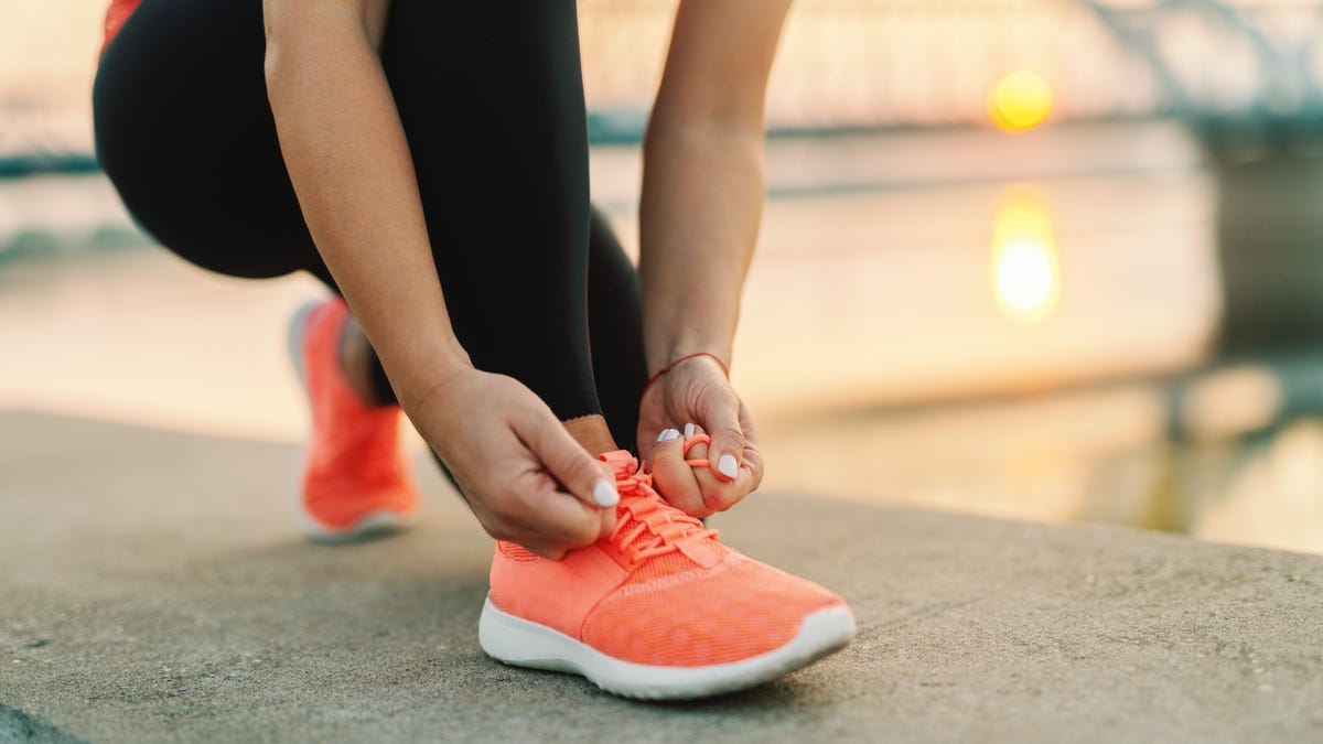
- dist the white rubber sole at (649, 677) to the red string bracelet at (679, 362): 0.27 meters
